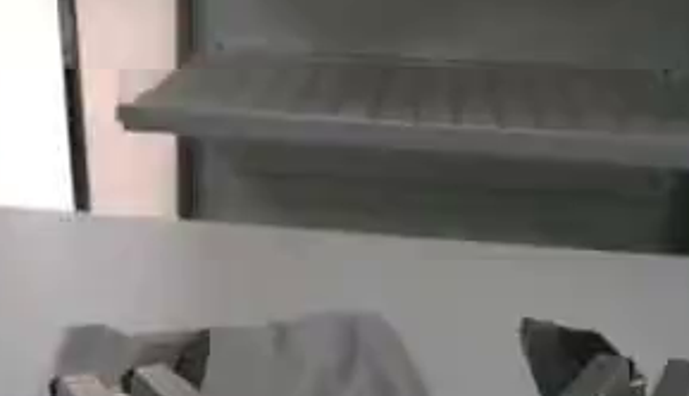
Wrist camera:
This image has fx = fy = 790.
(1) Estimate the camera's range to pixel (x=156, y=289).
Solution: about 0.5 m
(2) How much more depth does pixel (x=339, y=158) have than pixel (x=251, y=108)?
Solution: about 0.3 m
(3) Not the pixel distance, the real one: how far is pixel (x=306, y=32) from pixel (x=661, y=75)?
Solution: about 0.6 m
(4) How far does pixel (x=306, y=32) lie from the point of view of this shot?
Solution: about 1.4 m
